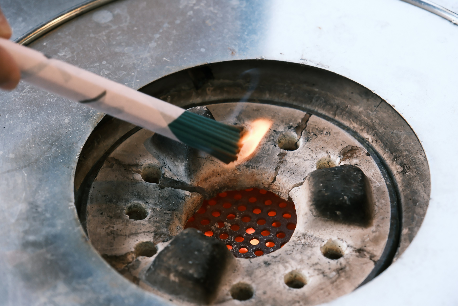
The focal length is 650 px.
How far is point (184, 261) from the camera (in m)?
0.284
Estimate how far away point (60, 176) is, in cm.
30.2
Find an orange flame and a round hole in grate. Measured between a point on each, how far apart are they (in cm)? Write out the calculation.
Orange flame: pixel (253, 137), depth ≈ 35.5 cm
Round hole in grate: pixel (247, 221), depth ≈ 35.2 cm
Offset in the image plane ≈ 4.6 cm
Depth offset = 35.5 − 35.2 = 0.3 cm
Straight-line distance = √(offset in the image plane² + depth offset²) = √(4.6² + 0.3²) = 4.6 cm
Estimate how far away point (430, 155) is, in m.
0.300
